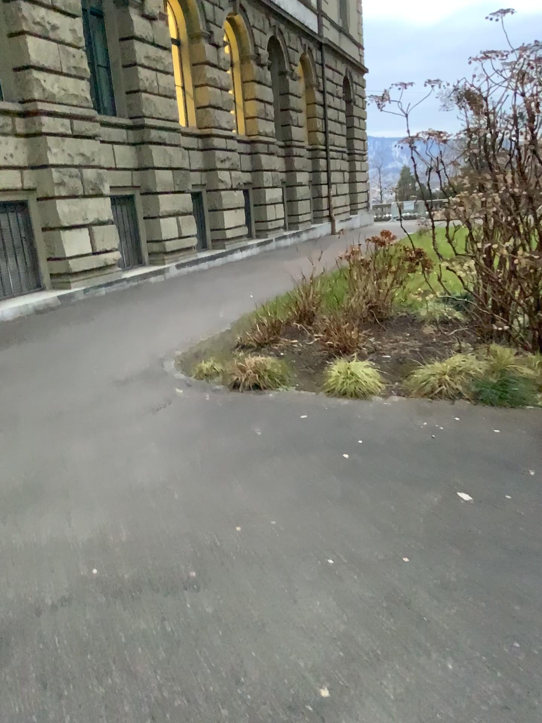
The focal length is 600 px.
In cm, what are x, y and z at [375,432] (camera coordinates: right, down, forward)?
(69, 51, 394)

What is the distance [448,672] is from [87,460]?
2545 mm

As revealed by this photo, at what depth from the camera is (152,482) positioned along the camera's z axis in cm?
342

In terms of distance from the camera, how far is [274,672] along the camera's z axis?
202cm

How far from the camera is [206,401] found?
4742 mm

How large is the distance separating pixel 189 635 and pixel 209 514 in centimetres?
86

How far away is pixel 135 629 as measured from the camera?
7.40ft

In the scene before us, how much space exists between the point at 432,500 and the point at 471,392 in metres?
1.57

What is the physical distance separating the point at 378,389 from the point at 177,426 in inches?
61.1

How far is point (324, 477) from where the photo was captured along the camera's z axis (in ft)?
11.0

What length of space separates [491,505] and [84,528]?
2.01 m

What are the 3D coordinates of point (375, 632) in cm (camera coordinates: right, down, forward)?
(38, 101, 217)

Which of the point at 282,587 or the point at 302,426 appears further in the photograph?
the point at 302,426

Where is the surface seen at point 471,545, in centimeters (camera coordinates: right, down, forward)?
(89, 84, 264)

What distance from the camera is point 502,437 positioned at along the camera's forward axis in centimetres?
371

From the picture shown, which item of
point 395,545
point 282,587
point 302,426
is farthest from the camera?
point 302,426

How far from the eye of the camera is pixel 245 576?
2.53 m

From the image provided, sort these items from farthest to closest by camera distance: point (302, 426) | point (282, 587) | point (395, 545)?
point (302, 426)
point (395, 545)
point (282, 587)

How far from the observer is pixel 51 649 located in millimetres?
2186

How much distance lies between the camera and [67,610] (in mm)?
2393

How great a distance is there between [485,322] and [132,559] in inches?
126

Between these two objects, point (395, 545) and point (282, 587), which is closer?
point (282, 587)
